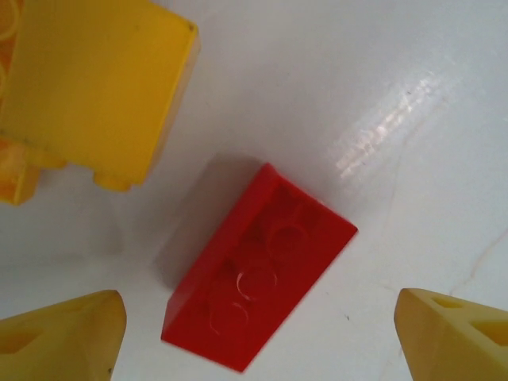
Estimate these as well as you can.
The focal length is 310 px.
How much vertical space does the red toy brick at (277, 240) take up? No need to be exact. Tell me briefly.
It's 2 centimeters tall.

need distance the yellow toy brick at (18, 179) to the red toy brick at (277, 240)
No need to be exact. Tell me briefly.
They're about 8 centimeters apart.

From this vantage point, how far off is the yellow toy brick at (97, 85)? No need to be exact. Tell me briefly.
The depth is 7 centimeters.

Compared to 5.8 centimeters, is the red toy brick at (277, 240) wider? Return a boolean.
false

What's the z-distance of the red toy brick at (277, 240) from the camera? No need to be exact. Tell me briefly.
It's about 9 centimeters away.

